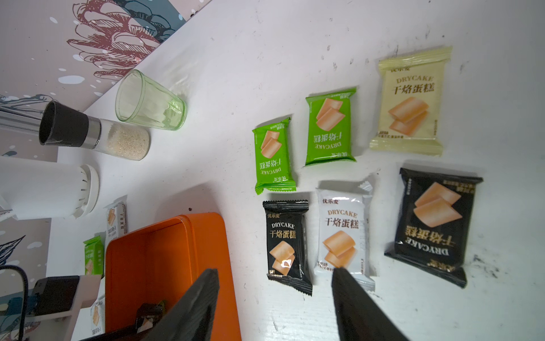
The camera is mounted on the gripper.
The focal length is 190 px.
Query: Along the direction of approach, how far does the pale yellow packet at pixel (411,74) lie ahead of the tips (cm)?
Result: Looks like 12.9 cm.
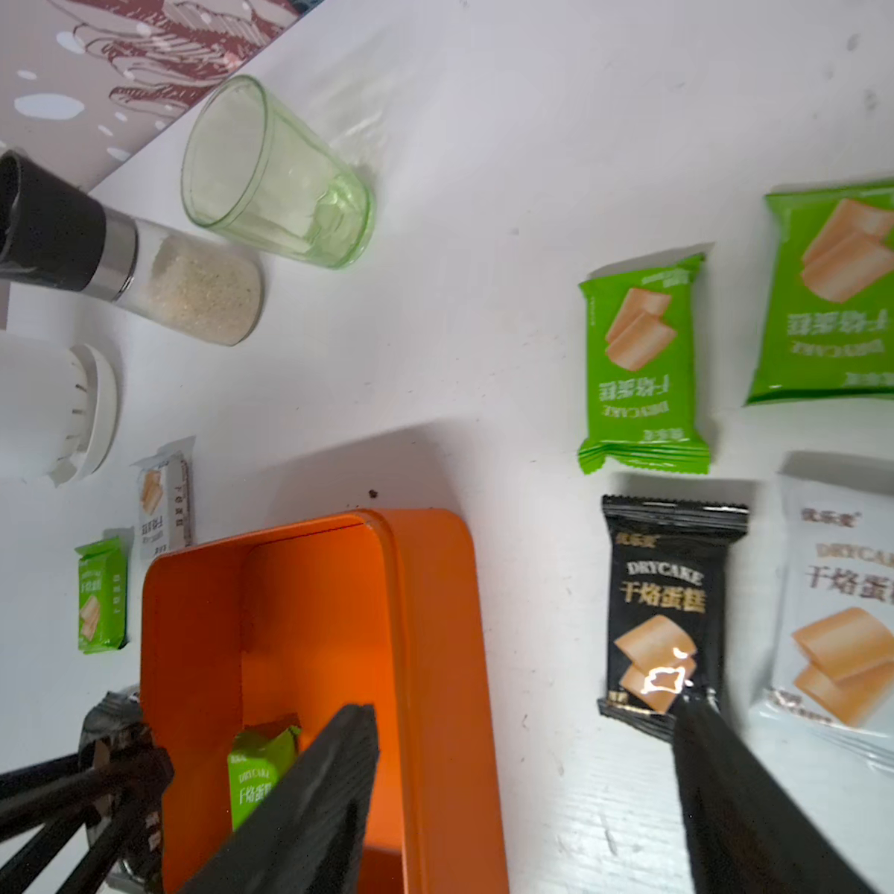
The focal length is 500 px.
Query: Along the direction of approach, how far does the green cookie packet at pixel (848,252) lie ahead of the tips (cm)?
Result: Looks like 11.8 cm.
